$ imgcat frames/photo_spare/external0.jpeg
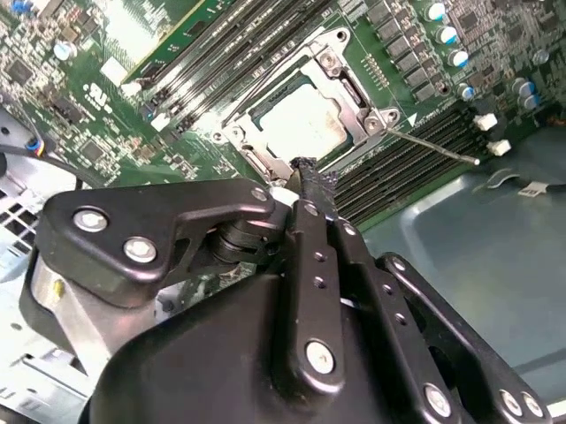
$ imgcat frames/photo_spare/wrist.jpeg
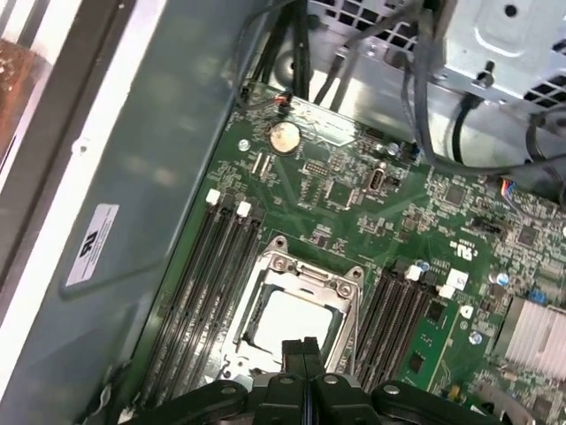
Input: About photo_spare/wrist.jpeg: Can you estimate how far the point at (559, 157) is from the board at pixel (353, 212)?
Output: 134mm
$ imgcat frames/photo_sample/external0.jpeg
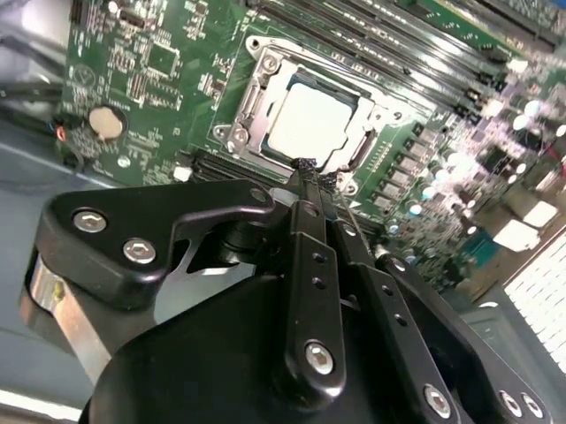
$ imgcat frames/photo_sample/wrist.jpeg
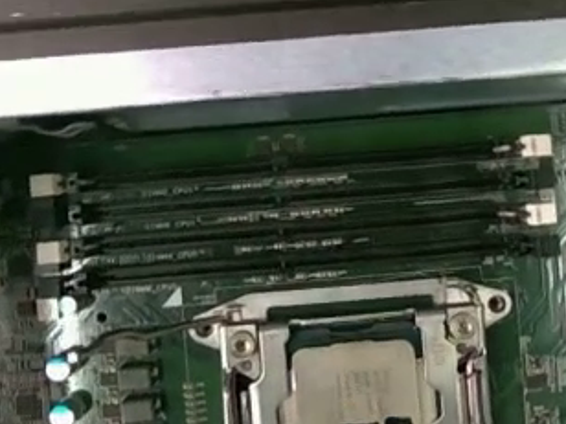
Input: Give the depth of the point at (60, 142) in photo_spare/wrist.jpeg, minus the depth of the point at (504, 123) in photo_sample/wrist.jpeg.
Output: -143mm
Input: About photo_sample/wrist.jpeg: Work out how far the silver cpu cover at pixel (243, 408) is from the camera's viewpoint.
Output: 234mm
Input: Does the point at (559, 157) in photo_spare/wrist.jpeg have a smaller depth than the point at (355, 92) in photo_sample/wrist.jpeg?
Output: no
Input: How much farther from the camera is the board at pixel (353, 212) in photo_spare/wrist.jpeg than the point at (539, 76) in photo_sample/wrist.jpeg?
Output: 153mm
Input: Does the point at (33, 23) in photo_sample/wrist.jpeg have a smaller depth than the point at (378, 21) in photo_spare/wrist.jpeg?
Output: yes
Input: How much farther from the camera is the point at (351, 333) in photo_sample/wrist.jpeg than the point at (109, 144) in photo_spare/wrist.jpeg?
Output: 144mm
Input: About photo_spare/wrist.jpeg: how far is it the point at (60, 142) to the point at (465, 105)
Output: 253mm
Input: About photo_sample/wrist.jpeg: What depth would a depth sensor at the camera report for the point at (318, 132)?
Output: 232mm
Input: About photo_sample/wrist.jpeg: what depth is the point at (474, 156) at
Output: 227mm
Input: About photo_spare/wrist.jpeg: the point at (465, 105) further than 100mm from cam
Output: yes
